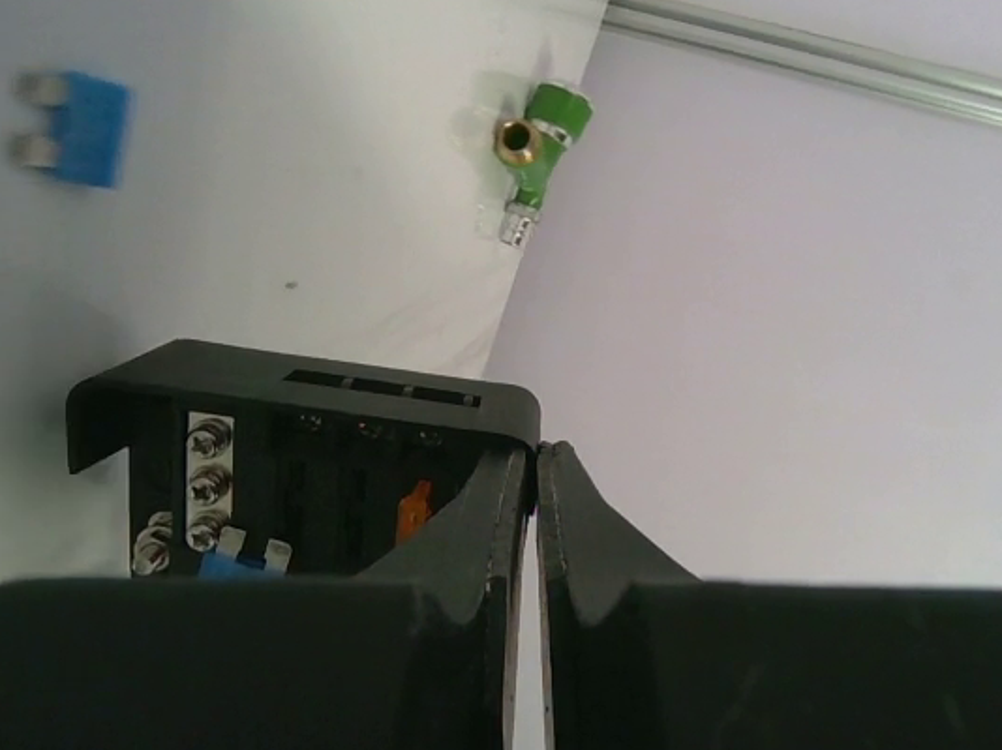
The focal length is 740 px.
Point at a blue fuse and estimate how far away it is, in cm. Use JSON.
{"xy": [85, 107], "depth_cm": 12.6}
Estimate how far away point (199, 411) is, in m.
0.142
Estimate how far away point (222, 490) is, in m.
0.146
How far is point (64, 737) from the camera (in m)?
0.029
